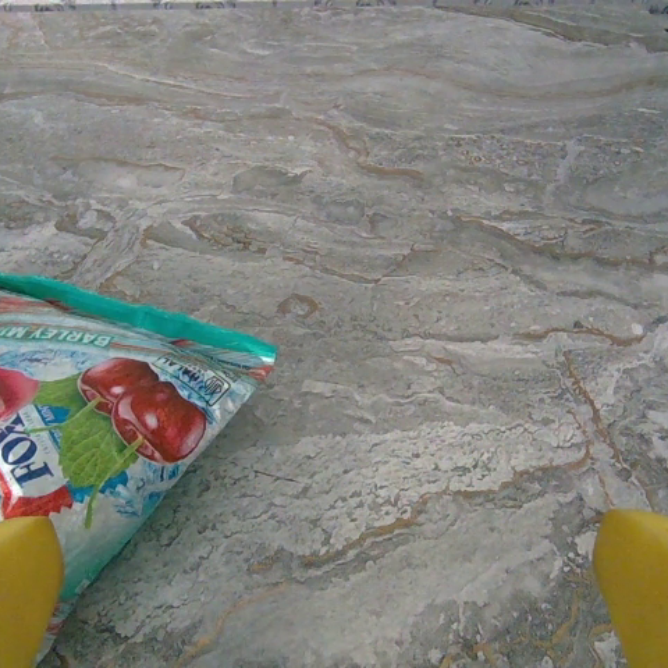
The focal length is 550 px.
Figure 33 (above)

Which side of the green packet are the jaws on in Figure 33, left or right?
right
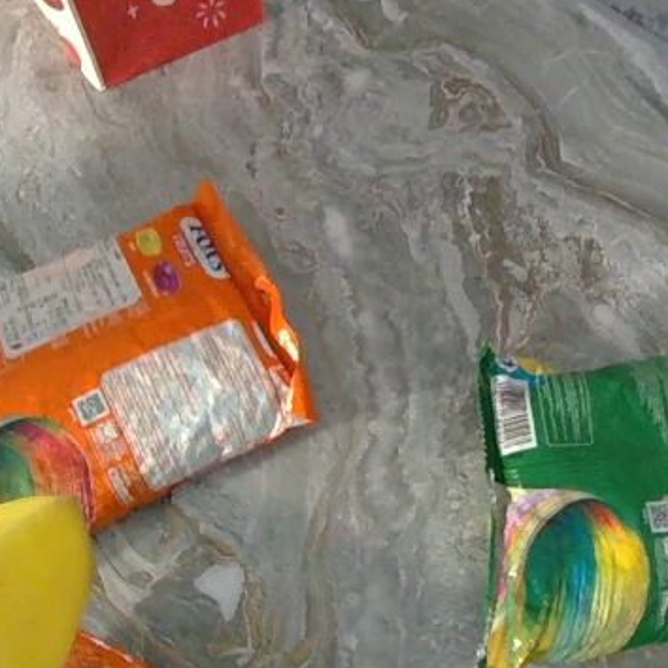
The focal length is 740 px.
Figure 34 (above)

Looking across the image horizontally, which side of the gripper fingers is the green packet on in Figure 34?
right
